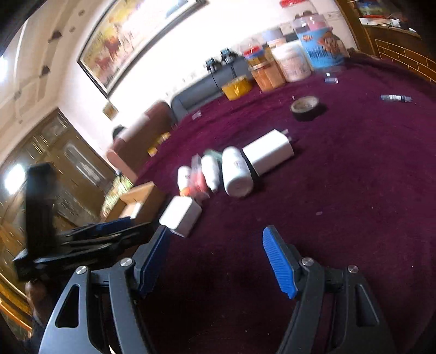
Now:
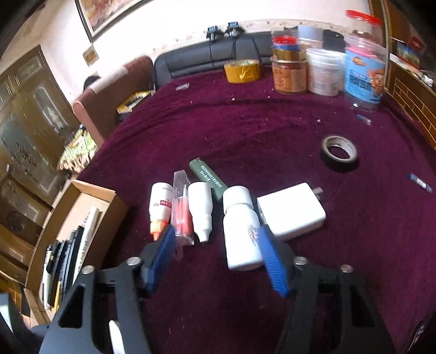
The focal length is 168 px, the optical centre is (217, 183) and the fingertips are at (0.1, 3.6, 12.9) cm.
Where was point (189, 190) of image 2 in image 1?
[201, 163]
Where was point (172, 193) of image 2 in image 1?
[192, 171]
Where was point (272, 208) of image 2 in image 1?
[252, 150]
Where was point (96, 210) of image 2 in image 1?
[139, 206]
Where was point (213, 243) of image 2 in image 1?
[220, 190]
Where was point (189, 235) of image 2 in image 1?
[205, 190]
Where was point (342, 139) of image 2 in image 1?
[306, 98]
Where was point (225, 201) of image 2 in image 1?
[223, 159]
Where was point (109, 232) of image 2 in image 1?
[150, 211]
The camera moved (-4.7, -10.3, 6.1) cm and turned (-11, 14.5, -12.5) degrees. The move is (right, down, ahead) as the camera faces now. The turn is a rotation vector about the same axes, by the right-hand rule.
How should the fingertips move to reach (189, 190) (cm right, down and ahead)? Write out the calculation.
Match in image 1: (201, 163)
Lens distortion: small
Without the rotation = (201, 163) rotated by (11, -14.5, 12.5) degrees = (164, 119)
Shift in y = 119 − 190 = -71 px
Pixels from centre = 119 − 183 = -64 px
Depth = (focal length × move down − pixels from centre × move ahead) ÷ shift = (168 × (-10.3) − (-64) × 6.1) ÷ (-71) = (-1730.4 − (-390.4)) ÷ (-71) = -1340 ÷ (-71) = 18.9 cm
Right of the camera = (x − centre x) × depth ÷ focal length = (189 − 217) × 18.9 ÷ 168 = -3.1 cm
Down from the camera = (y − centre y) × depth ÷ focal length = (190 − 183) × 18.9 ÷ 168 = 0.8 cm
From the fingertips = (right, down, depth) − fingertips = (-3.1, 0.8, 18.9) − (0.1, 3.6, 12.9) = (-3.2, -2.8, 6.0) cm
Is that point where the fingertips would close? no
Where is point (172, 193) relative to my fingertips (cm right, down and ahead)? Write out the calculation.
Match in image 1: (192, 171)
Lens distortion: small
Without the rotation = (192, 171) rotated by (11, -14.5, 12.5) degrees = (152, 125)
Shift in y = 125 − 193 = -68 px
Pixels from centre = 125 − 183 = -58 px
Depth = (focal length × move down − pixels from centre × move ahead) ÷ shift = (168 × (-10.3) − (-58) × 6.1) ÷ (-68) = (-1730.4 − (-353.8)) ÷ (-68) = -1376.6 ÷ (-68) = 20.2 cm
Right of the camera ≈ -5.6 cm
Down from the camera ≈ 1.3 cm
From the fingertips = (right, down, depth) − fingertips = (-5.6, 1.3, 20.2) − (0.1, 3.6, 12.9) = (-5.7, -2.3, 7.3) cm
Is that point where the fingertips would close? no
